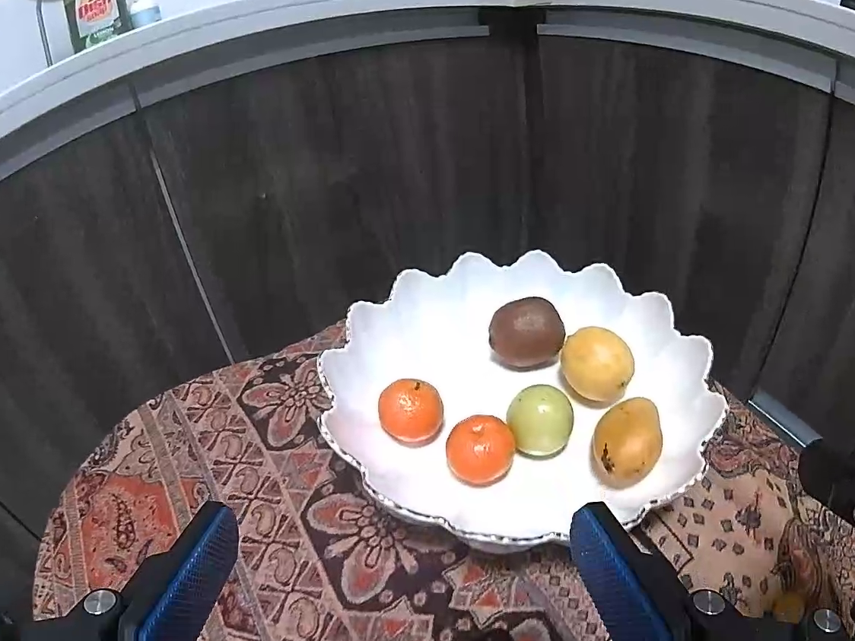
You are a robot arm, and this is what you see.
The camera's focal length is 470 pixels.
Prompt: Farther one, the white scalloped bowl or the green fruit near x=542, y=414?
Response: the white scalloped bowl

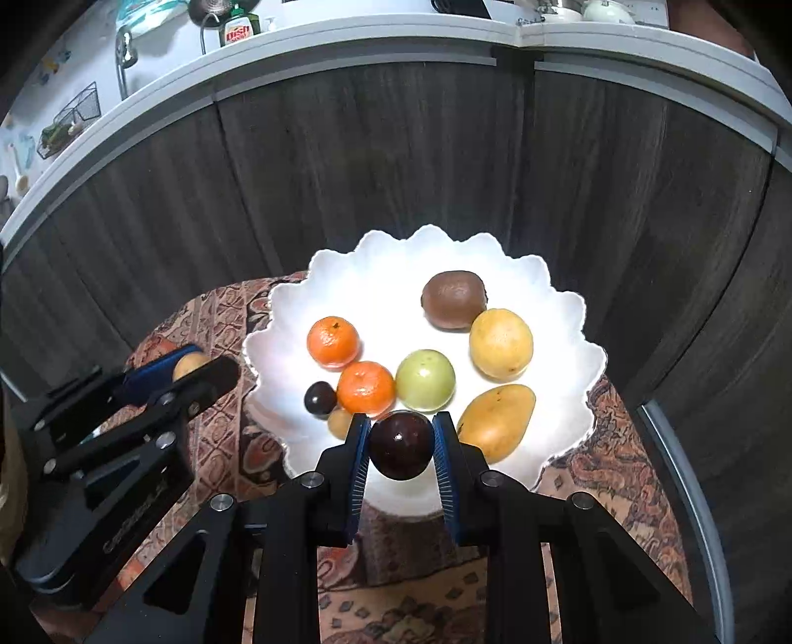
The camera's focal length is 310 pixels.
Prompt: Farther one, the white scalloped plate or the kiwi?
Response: the white scalloped plate

